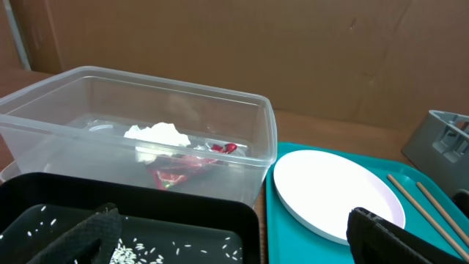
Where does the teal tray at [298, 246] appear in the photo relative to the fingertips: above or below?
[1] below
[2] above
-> [1] below
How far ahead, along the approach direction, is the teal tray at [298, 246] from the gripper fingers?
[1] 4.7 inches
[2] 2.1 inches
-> [1] 4.7 inches
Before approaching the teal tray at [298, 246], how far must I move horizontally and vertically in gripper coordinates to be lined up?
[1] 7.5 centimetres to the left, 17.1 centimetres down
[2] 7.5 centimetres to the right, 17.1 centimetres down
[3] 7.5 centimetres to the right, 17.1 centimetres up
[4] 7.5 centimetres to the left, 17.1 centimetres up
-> [2] 7.5 centimetres to the right, 17.1 centimetres down
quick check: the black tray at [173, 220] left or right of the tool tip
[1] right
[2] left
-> [2] left
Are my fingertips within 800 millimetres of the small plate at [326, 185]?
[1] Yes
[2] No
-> [1] Yes
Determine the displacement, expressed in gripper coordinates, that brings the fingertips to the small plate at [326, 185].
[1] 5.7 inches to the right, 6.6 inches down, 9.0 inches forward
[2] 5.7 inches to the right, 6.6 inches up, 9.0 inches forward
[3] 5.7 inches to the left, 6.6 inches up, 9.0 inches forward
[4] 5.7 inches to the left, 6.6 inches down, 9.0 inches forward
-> [1] 5.7 inches to the right, 6.6 inches down, 9.0 inches forward
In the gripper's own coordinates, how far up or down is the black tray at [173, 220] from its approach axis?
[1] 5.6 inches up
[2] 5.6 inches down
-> [2] 5.6 inches down
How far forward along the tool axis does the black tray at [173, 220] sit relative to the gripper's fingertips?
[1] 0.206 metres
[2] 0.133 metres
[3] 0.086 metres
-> [2] 0.133 metres
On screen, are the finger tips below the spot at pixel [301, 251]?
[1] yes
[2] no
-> [2] no
